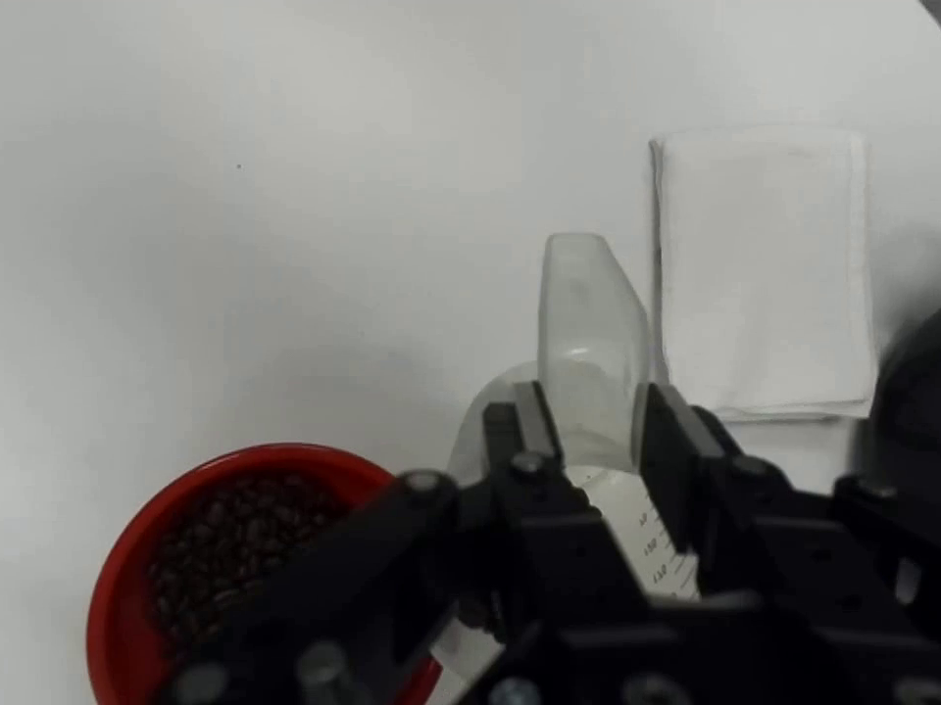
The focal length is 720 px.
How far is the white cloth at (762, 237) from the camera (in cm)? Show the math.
Actual size ≈ 17.6 cm
Endpoints: (757, 128), (772, 419)
Apparent size = sqrt((772 - 757)^2 + (419 - 128)^2) = 291 px
Depth = focal length * actual size / apparent size = 720 * 17.6 / 291 = 43.5 cm
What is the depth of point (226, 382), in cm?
36.7
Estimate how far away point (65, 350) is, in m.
0.35
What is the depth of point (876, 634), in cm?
8.2
